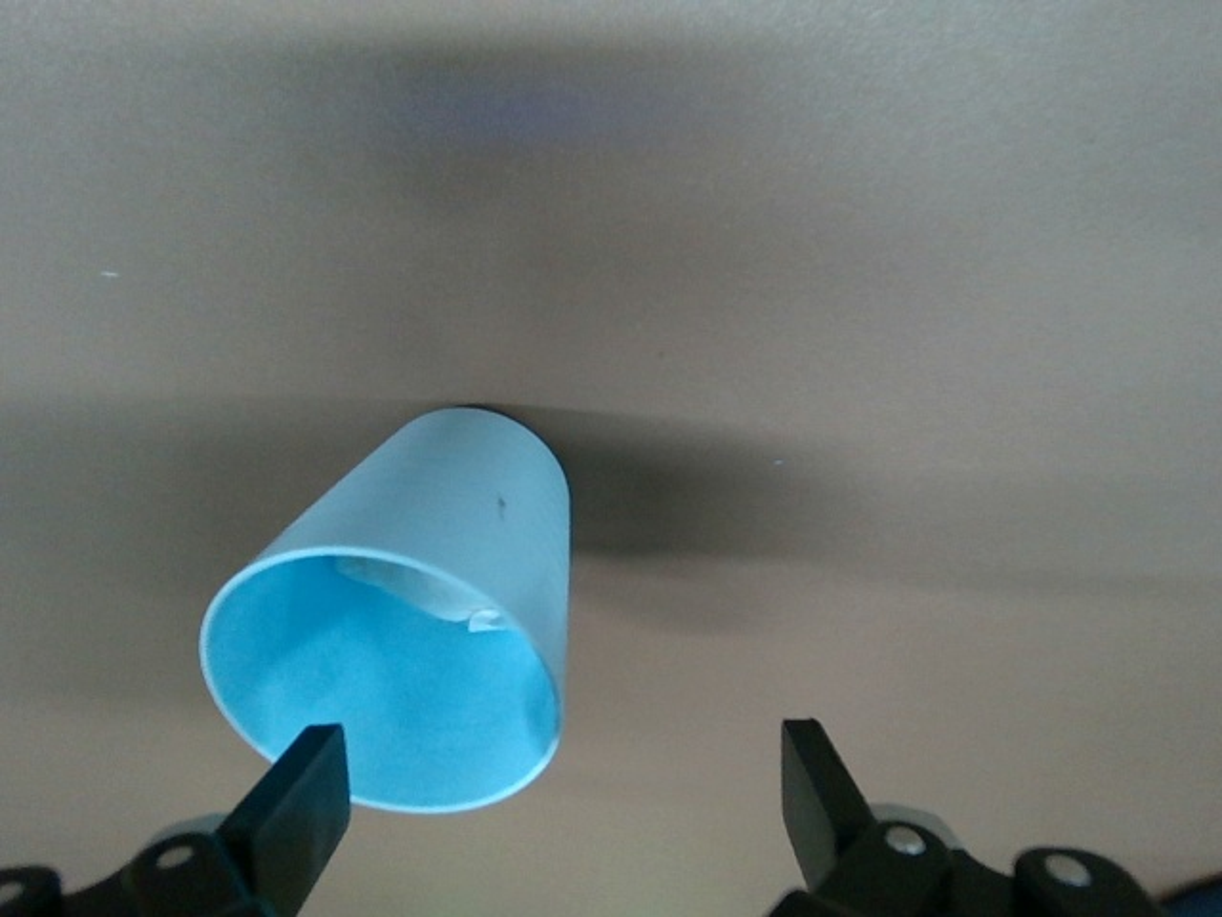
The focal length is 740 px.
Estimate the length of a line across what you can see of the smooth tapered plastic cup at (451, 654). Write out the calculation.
Real size ~ 7.1 cm
Edge pixels: (315, 505), (548, 760)
Apparent size = sqrt((548 - 315)**2 + (760 - 505)**2) = 345 px
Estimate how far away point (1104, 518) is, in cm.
20.7
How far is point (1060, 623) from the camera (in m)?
0.226
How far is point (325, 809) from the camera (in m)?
0.138
